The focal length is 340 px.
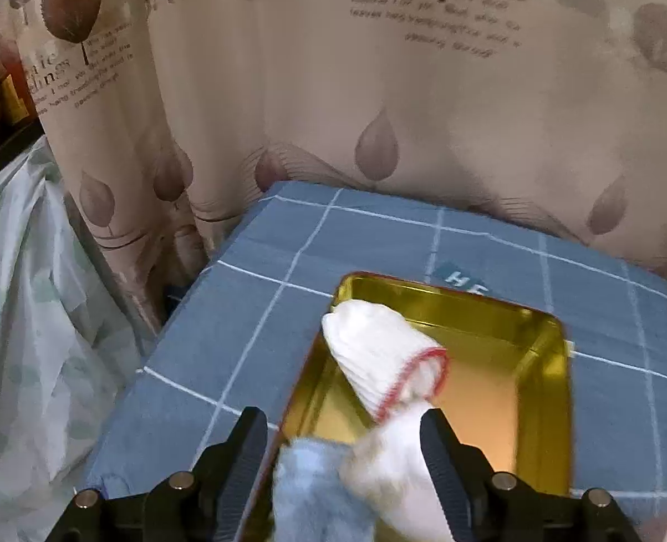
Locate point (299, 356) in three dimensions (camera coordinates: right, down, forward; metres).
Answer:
(-0.027, 0.065, 0.255)

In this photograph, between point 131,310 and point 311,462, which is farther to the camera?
point 131,310

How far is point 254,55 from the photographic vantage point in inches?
12.52

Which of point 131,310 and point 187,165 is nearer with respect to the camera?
point 187,165

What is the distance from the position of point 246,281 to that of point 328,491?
20.2 cm

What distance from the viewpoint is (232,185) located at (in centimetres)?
43.7

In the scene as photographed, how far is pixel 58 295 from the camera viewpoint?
16.96 inches

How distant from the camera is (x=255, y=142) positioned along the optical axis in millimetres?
412

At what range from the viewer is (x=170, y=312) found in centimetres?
61.4

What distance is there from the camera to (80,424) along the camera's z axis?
0.449m

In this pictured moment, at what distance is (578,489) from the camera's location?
159 millimetres

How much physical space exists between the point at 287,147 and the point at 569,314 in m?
0.369

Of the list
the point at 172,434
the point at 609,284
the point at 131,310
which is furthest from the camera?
the point at 131,310

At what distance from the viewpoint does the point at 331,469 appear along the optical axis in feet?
0.530

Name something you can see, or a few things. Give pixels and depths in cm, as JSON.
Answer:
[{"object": "gold metal tray", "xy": [543, 417], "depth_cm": 19.5}, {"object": "light blue fluffy cloth", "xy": [321, 533], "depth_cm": 14.0}]

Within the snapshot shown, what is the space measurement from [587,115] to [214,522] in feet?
1.295

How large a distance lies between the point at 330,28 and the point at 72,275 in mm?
526

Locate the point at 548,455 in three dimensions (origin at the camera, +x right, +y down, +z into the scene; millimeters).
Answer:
(142, 115, 166)
